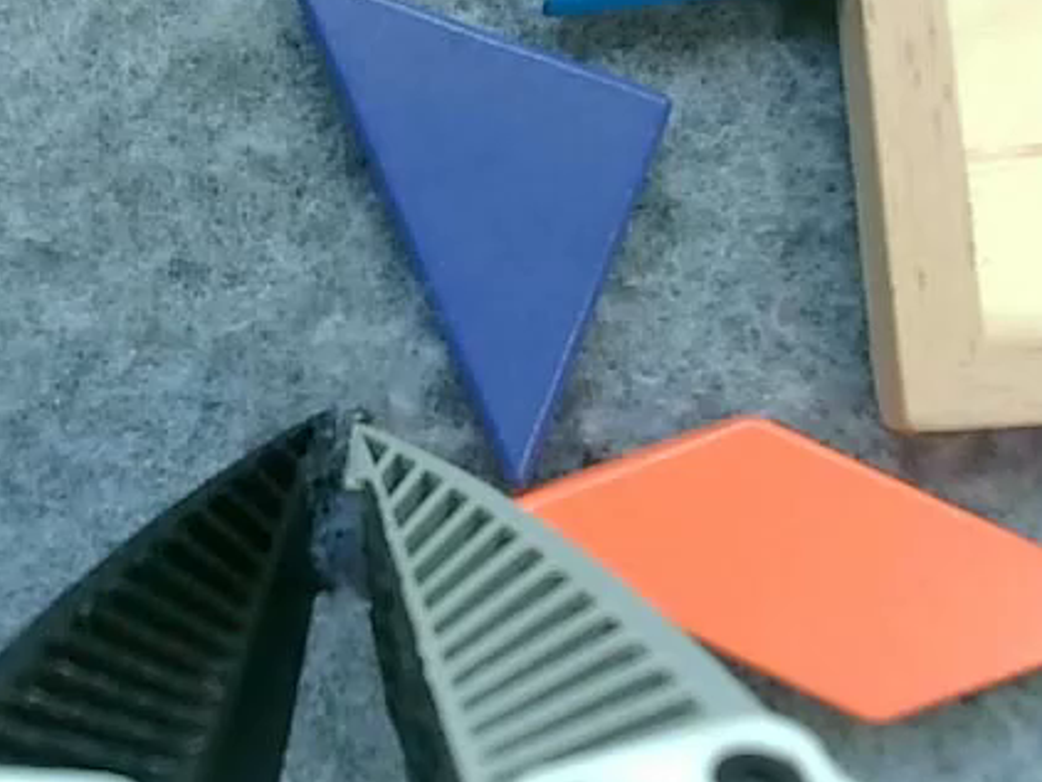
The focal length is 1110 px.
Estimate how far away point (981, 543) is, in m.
0.12
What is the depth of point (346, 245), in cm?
13.7
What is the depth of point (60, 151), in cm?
14.1
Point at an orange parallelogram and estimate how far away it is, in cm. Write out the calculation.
Pixel: (875, 595)
Endpoints: (788, 682), (884, 473)
Span in pixels = √((884 − 788)² + (682 − 473)²) = 230 px
Actual span ≈ 2.4 cm
Distance = focal length × actual span ÷ span in pixels = 1110 × 2.4 ÷ 230 = 11.6 cm
